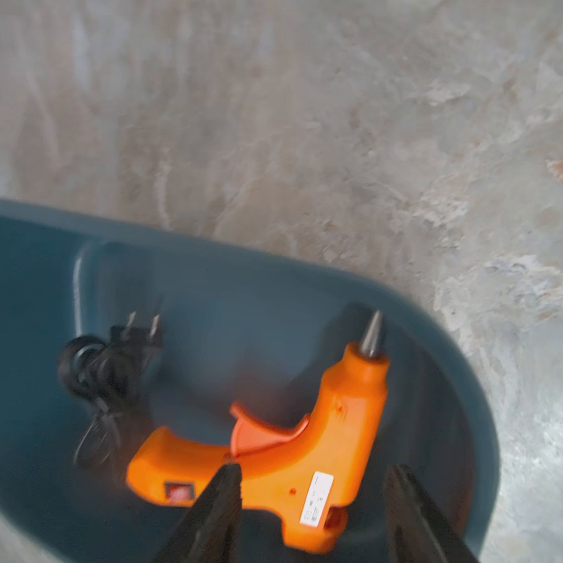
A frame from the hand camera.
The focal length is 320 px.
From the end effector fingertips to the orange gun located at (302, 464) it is 48 mm.
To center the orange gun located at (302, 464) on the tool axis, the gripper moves 5 mm left and 36 mm down.
